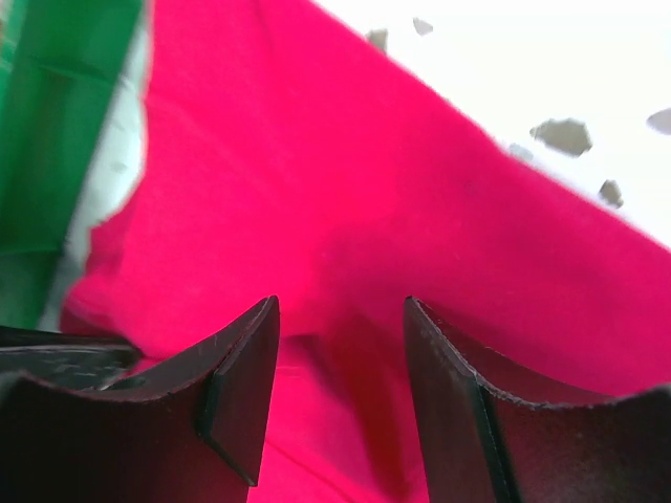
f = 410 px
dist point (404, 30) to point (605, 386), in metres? 0.140
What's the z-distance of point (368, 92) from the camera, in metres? 0.157
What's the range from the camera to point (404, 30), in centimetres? 15.2
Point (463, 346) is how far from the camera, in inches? 3.9
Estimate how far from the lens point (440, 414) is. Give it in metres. 0.095
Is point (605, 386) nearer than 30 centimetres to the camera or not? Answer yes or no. yes
